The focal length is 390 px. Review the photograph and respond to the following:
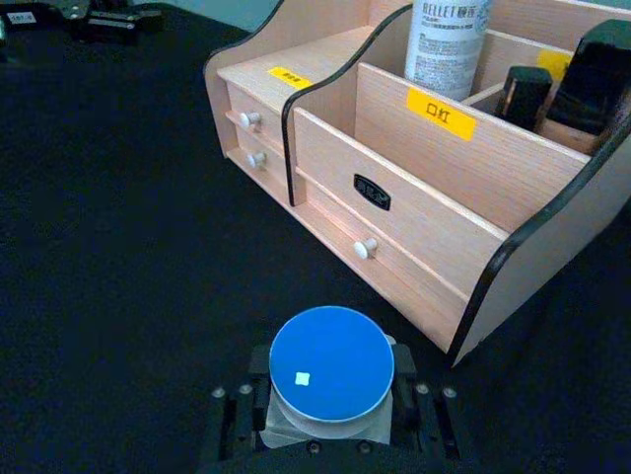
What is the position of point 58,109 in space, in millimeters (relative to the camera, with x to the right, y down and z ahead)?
(-313, -158, 473)

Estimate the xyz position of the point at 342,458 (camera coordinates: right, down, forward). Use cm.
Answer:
(0.8, 5.8, 10.0)

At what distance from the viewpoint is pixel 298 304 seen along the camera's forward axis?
25.9cm

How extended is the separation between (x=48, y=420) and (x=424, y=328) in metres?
0.218

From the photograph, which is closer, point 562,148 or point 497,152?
point 562,148

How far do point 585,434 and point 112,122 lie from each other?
498 millimetres

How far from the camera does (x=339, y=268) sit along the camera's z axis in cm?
27.9

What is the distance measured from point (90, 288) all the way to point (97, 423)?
0.100 metres

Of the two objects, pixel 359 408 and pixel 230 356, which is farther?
pixel 230 356

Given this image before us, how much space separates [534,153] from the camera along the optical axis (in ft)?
0.637

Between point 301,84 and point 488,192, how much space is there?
159 mm

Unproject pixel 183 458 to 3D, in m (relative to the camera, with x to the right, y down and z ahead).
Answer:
(-0.066, 0.112, 0.195)

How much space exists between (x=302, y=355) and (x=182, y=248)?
185 millimetres

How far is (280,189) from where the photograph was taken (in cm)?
32.9

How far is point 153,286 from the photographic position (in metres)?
0.274

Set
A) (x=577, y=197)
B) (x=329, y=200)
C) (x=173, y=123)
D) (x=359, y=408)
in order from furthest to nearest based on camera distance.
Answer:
1. (x=173, y=123)
2. (x=329, y=200)
3. (x=577, y=197)
4. (x=359, y=408)

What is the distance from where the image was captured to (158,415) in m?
0.211

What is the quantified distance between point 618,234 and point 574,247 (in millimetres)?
67

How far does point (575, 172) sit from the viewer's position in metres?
0.182

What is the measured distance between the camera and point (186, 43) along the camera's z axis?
616 millimetres

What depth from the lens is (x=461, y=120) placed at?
0.220 m

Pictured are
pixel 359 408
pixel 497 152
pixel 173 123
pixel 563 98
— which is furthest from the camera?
pixel 173 123

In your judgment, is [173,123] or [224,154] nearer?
[224,154]
